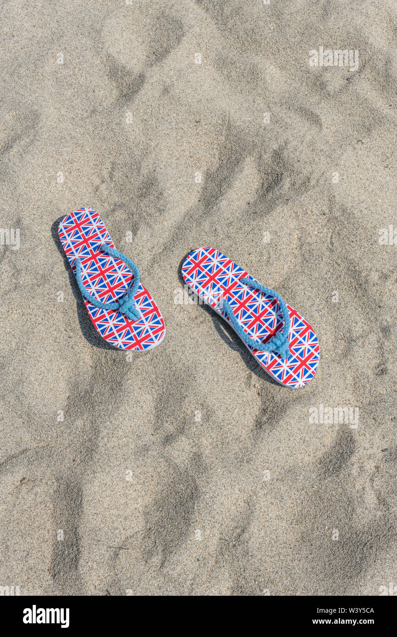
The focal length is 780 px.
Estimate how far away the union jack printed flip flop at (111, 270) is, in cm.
111.8
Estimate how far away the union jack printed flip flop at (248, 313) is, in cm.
110.6
